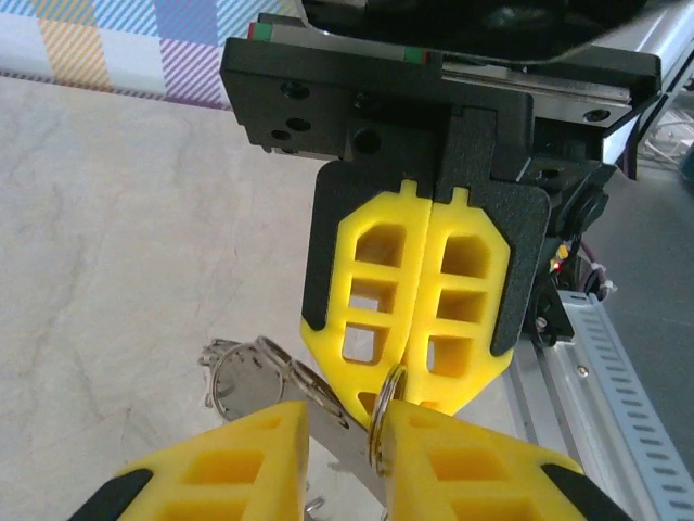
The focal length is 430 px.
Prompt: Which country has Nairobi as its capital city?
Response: Nairobi is the capital of Kenya.

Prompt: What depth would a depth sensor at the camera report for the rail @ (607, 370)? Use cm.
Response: 37.5

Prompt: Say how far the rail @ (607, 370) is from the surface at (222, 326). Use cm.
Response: 33.9

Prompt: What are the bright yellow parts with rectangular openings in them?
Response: They are the fingers of robot grippers.

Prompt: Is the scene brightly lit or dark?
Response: The scene is brightly lit, with the main objects easy to see.

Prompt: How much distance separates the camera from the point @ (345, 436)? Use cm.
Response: 10.4

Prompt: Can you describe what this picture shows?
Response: Two sets of yellow robot gripper fingers meet around a shiny metal object with rings, above a pale marbled surface with a patterned cloth at its edge.

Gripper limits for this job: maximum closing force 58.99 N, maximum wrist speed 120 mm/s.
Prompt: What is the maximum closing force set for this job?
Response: The maximum closing force is 58.99 N.

